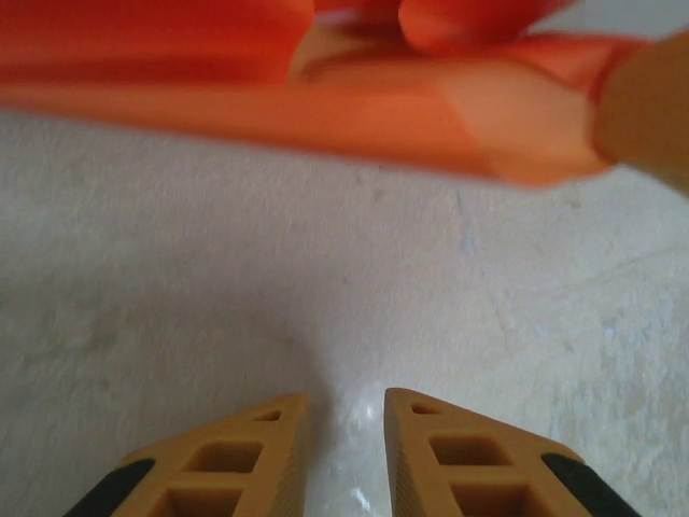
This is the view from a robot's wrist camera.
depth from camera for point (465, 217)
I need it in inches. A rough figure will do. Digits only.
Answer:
5
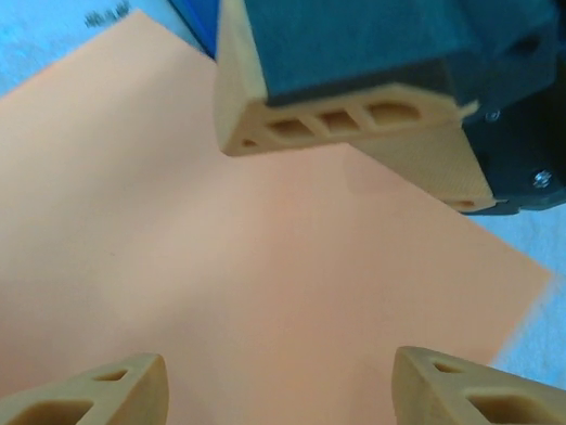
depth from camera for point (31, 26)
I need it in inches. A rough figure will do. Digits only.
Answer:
10
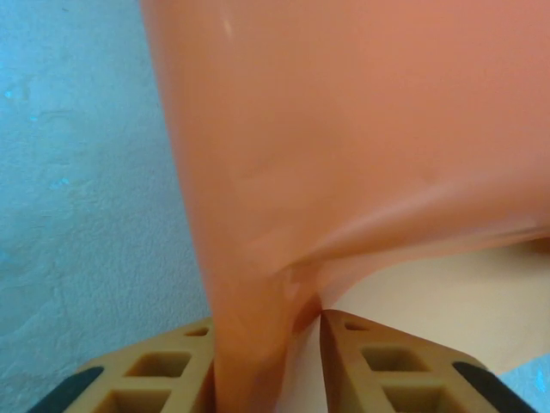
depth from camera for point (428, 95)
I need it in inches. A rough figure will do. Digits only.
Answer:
5
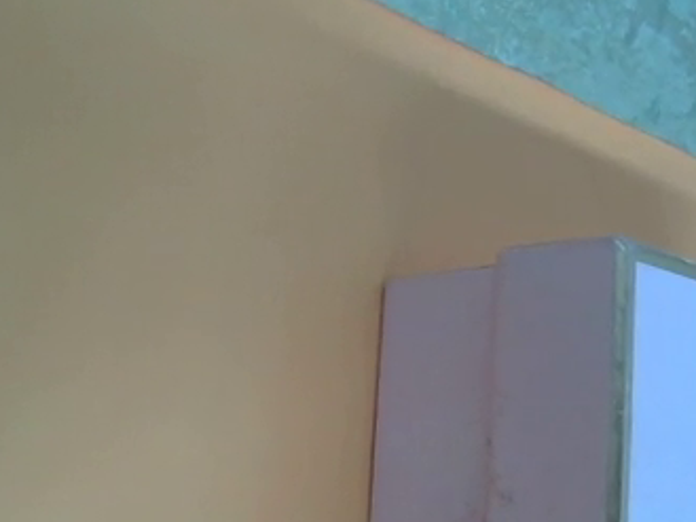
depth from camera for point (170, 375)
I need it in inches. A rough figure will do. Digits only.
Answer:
7
